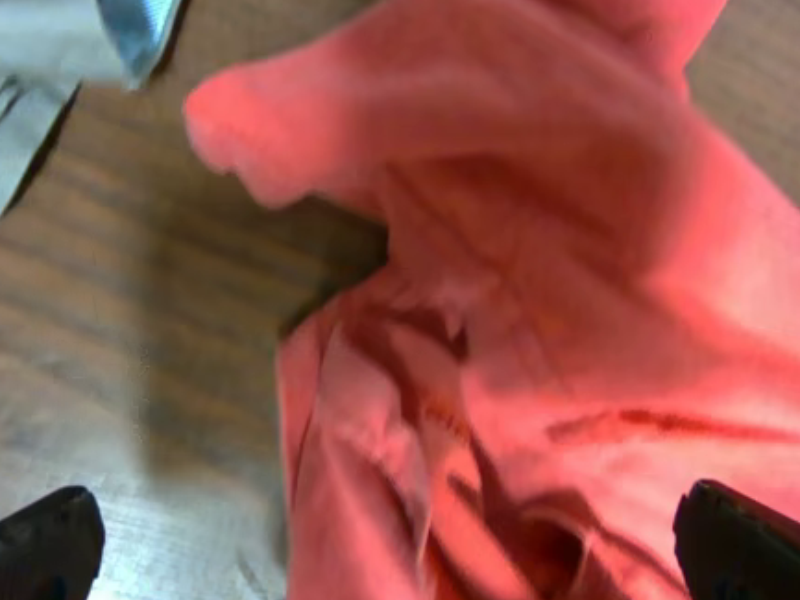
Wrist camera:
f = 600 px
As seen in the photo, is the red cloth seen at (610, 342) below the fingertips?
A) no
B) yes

A

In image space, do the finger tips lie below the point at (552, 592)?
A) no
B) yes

A

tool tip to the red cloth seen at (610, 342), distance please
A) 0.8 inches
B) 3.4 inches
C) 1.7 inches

B

